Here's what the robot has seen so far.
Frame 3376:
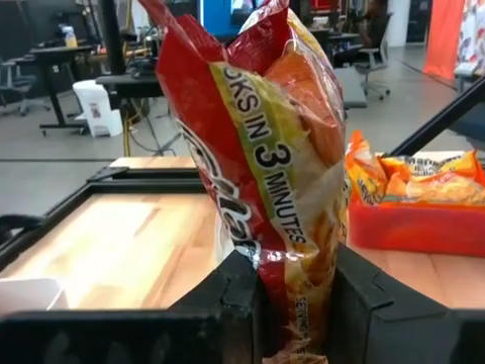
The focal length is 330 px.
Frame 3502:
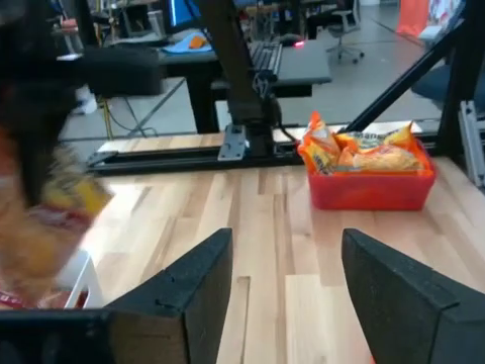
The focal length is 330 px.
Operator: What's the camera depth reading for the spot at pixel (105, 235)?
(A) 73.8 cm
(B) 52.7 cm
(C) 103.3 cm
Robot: B
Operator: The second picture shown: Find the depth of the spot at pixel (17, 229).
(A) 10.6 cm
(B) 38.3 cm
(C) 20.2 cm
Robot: C
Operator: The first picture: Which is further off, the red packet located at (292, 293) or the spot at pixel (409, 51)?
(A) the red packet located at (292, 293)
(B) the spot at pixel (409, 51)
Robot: B
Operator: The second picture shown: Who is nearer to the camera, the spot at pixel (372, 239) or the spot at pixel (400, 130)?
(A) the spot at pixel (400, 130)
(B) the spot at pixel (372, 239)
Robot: B
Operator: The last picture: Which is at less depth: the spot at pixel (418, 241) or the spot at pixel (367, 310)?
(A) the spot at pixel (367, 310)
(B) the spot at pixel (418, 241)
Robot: A
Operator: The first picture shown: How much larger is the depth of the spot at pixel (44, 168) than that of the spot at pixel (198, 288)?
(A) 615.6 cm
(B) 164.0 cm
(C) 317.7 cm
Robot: C
